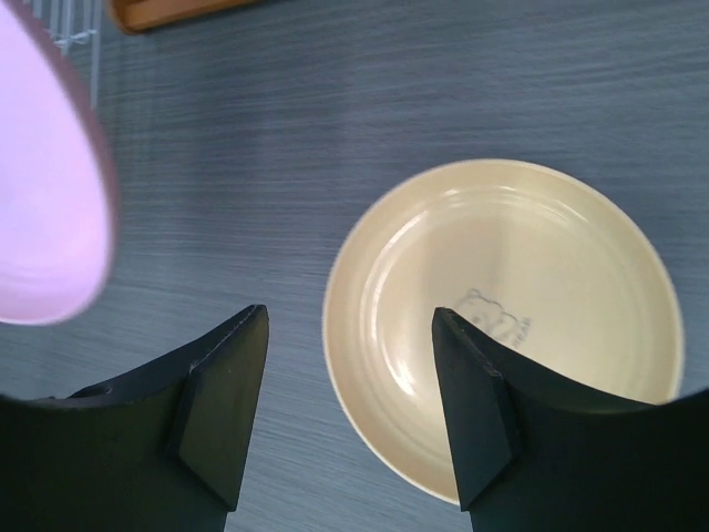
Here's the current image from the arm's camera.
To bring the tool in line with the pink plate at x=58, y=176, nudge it left.
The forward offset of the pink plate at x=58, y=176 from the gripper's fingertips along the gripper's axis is 7.0 cm.
